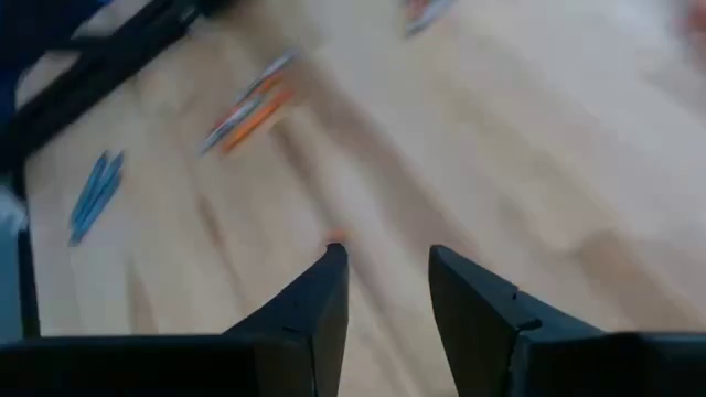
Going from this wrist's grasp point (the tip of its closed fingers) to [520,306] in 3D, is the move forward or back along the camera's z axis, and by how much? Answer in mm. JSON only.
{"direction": "back", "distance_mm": 42}

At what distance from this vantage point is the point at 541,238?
0.242m

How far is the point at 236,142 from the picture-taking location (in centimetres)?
36.0

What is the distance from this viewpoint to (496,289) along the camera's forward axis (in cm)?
7.5

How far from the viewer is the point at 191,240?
338mm

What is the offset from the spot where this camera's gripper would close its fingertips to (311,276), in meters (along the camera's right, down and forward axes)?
(-0.022, -0.001, -0.029)

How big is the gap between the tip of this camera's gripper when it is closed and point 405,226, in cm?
16.8

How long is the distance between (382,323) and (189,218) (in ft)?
0.709

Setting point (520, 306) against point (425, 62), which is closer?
point (520, 306)

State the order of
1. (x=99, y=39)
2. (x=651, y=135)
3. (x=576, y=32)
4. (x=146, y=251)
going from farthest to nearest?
(x=99, y=39), (x=146, y=251), (x=576, y=32), (x=651, y=135)

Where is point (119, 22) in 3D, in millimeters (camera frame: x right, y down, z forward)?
(-331, -241, 484)

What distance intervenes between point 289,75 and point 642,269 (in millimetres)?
336

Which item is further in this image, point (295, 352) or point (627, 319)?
point (627, 319)

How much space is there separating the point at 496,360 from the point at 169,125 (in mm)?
431

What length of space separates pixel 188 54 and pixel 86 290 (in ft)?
0.948

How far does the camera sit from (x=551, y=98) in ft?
0.893

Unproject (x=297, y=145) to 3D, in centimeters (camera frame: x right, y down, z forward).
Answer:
(-5.9, -5.0, 33.4)

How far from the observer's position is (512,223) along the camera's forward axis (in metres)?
0.251

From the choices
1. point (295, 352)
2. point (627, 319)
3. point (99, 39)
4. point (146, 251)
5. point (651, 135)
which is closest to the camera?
point (295, 352)

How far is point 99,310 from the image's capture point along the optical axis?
0.346 m

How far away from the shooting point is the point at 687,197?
22.3 cm

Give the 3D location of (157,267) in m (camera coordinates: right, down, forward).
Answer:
(-0.196, 0.067, 0.341)

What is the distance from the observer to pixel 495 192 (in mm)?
262

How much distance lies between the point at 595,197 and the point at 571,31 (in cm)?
14.2

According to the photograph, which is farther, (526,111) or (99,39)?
(99,39)

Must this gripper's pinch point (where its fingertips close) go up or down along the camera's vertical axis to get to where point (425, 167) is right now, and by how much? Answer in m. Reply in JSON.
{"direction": "up", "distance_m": 0.044}

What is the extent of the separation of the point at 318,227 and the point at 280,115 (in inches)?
5.02
